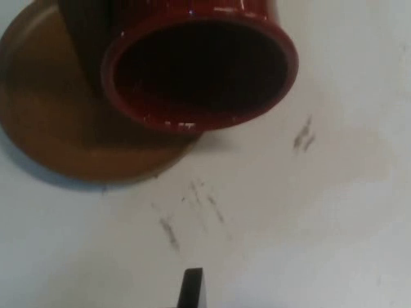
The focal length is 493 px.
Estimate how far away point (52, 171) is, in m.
0.321
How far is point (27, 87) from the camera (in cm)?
32.7
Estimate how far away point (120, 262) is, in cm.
30.7
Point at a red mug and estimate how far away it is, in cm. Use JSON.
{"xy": [202, 61], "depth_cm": 31.2}
